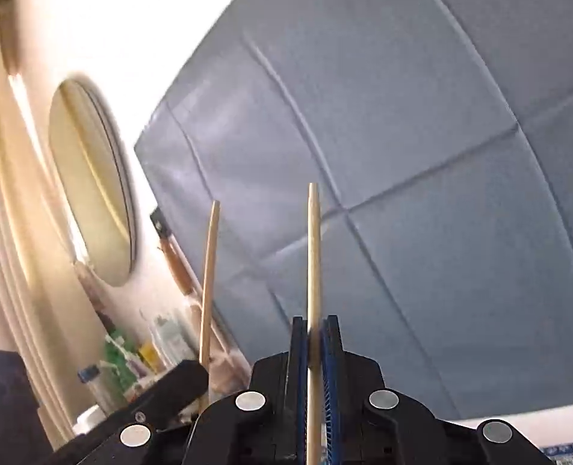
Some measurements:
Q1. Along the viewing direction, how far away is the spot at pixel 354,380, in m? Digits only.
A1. 0.091

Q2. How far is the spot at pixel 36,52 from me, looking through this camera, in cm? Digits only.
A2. 97.6

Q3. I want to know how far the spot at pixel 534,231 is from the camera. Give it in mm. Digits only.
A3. 271

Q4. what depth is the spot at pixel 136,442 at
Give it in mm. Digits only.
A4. 65

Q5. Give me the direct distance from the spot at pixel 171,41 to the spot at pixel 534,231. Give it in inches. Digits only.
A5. 21.4

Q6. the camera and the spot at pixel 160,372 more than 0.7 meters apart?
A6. Yep

